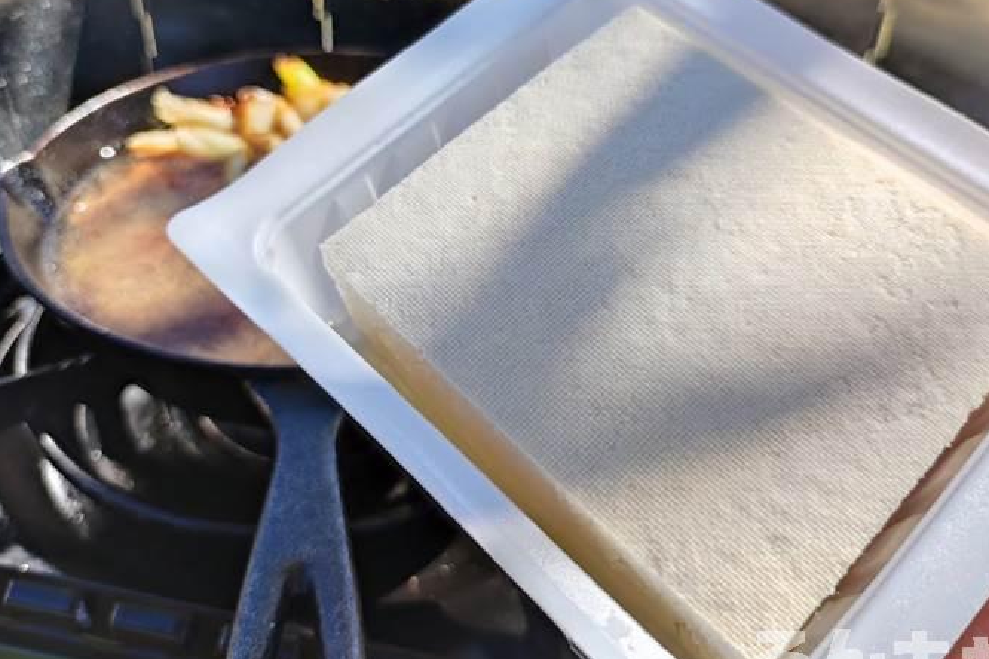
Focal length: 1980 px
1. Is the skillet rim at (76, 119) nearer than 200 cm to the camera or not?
yes
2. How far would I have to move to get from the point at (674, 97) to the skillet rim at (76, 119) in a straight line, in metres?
Around 0.282 m.
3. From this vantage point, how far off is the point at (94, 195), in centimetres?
Somewhere near 85.1 cm.
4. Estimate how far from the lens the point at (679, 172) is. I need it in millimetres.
Somewhere near 673 mm.
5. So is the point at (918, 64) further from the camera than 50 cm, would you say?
yes
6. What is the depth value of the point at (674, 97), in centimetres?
The depth is 69.5 cm.
